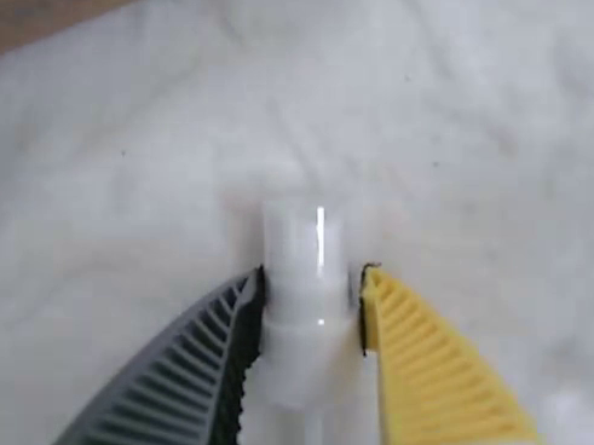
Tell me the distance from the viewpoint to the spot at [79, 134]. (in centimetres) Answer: 12
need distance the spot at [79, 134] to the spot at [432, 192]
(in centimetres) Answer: 8
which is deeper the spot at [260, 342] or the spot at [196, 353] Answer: spot at [260, 342]
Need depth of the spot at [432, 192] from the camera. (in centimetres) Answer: 13
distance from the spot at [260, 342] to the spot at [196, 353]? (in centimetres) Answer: 3
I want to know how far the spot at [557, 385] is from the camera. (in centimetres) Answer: 14
